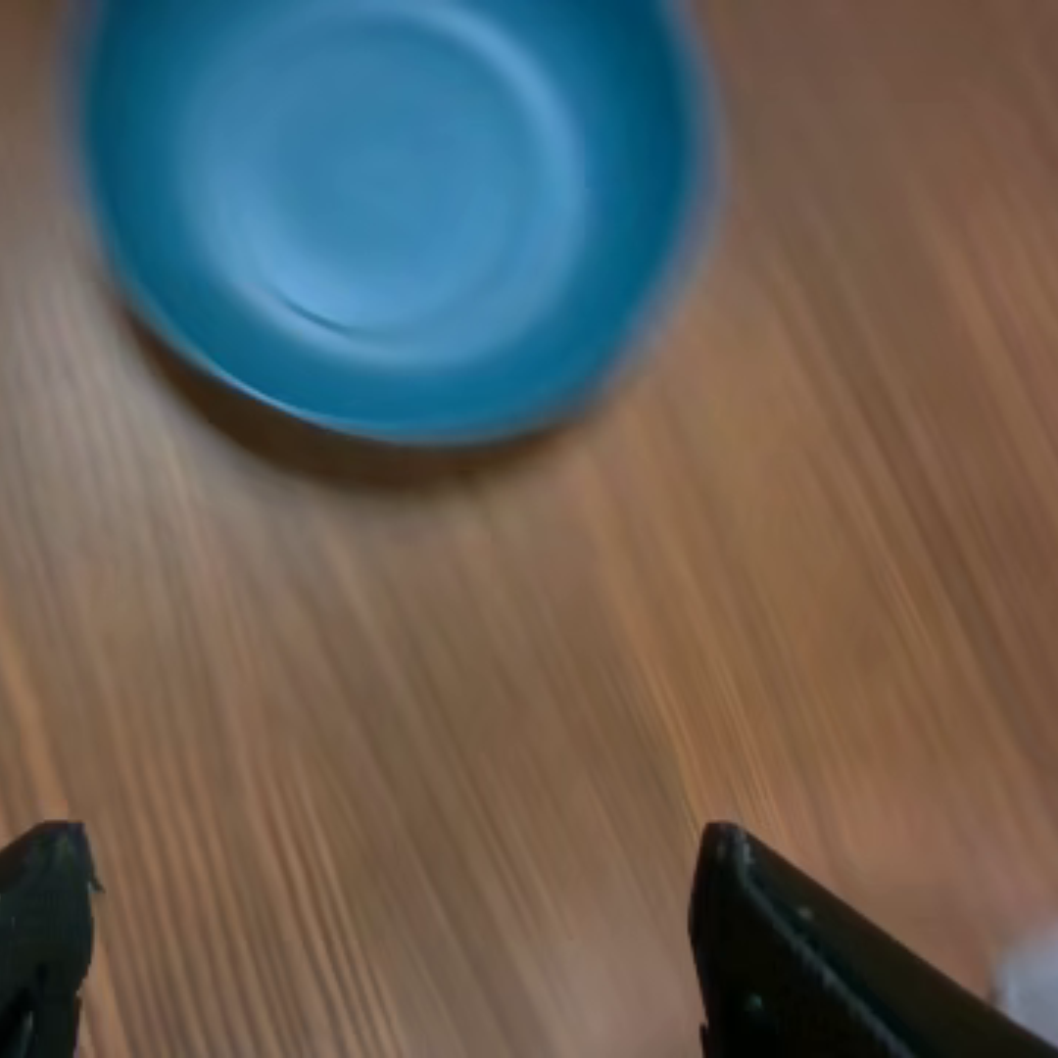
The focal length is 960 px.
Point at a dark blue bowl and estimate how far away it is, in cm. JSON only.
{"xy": [401, 174], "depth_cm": 34.1}
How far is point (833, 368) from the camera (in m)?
0.364
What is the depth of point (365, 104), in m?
0.341
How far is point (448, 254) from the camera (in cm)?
34.0
